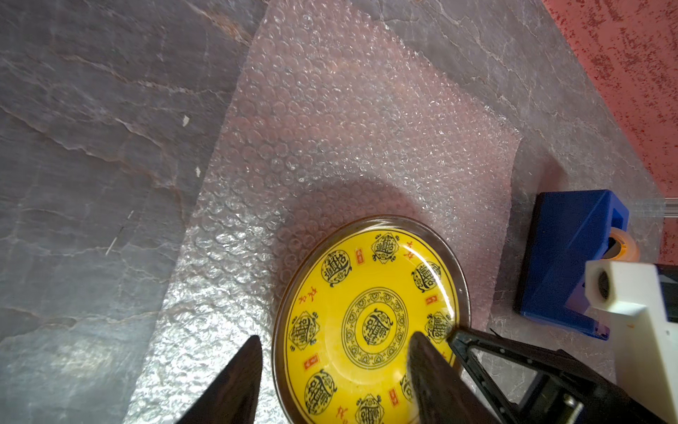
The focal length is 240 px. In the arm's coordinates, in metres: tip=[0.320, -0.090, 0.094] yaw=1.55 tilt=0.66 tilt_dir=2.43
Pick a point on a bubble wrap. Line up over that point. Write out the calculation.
Bubble wrap: pixel (354, 136)
Where the gripper would land: (293, 297)
Error right in the image: about 0.057 m
Error up in the image: about 0.109 m
Image right, in the arm's axes = (cos(yaw), sin(yaw)) = (cos(1.55), sin(1.55)) = (0.021, 1.000)
Image up, in the arm's axes = (-sin(yaw), cos(yaw)) = (-1.000, 0.021)
Move = error right * image right + error up * image up = 0.057 * (0.021, 1.000) + 0.109 * (-1.000, 0.021) = (-0.108, 0.059) m
Goal = tip + move = (0.320, -0.090) + (-0.108, 0.059) = (0.212, -0.031) m
Distance to move = sqrt((-0.108)^2 + 0.059^2) = 0.123 m
Lined up before moving (within 0.02 m)? 0.123 >= 0.02, so no
